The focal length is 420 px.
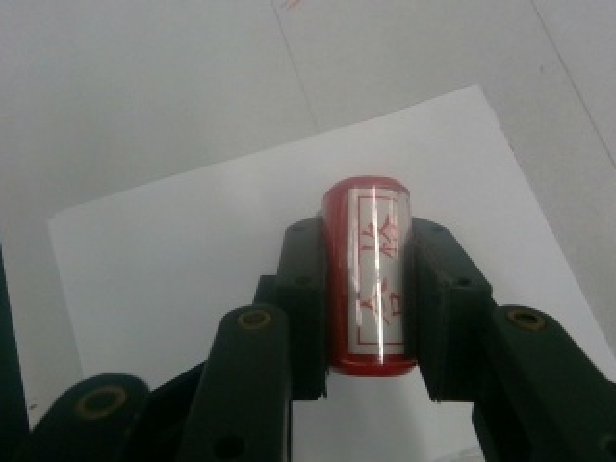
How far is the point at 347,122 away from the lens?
141 millimetres

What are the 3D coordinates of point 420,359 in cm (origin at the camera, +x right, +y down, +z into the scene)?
(2.3, 2.6, 8.5)

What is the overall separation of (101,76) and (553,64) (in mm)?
159

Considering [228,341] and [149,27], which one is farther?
[149,27]

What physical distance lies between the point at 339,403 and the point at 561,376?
0.07 meters

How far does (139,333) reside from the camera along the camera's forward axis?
0.13 metres

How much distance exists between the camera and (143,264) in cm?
13.0

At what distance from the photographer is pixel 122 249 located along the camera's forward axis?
0.13 metres

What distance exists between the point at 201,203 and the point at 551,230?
0.11 meters

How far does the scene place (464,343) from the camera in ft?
0.24

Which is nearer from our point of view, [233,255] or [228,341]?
[228,341]

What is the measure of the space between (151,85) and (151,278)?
6.7 cm

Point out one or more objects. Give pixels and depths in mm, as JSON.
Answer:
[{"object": "paper", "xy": [210, 260], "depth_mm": 128}]

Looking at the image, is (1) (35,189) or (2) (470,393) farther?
(1) (35,189)

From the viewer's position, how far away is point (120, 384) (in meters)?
0.06

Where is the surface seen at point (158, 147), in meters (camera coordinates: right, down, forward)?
(-0.049, -0.028, 0.141)

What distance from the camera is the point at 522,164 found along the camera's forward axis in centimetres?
13.6

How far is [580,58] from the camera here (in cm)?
14.4
